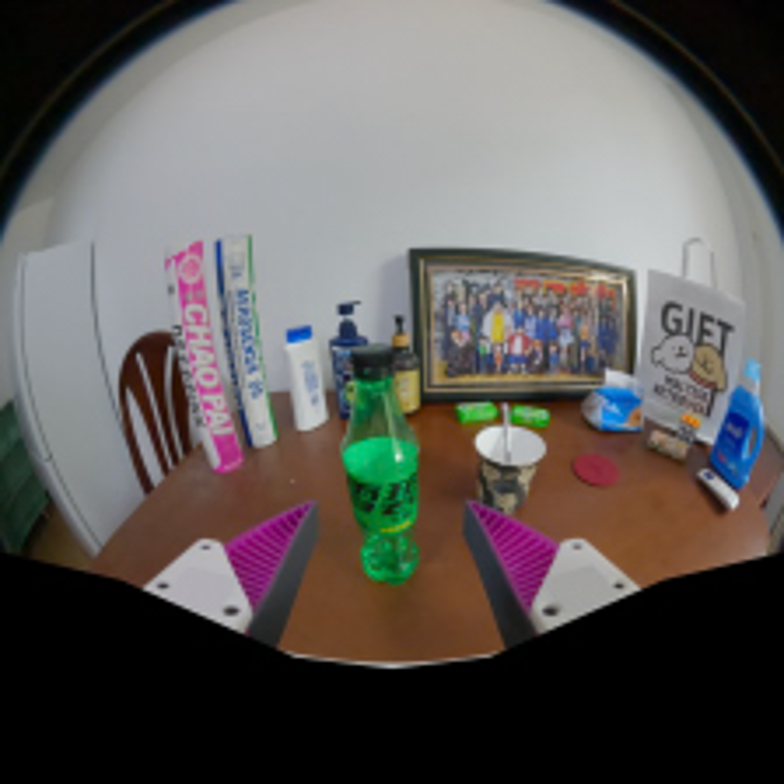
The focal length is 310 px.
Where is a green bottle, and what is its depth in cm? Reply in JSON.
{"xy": [379, 449], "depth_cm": 22.1}
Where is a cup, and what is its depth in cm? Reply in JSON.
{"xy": [502, 484], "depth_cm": 35.0}
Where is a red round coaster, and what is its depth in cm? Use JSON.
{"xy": [593, 470], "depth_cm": 42.2}
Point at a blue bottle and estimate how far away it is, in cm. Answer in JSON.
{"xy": [348, 337], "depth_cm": 59.2}
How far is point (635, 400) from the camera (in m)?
0.501
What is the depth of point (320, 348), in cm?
77.5
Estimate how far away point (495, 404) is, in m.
0.687
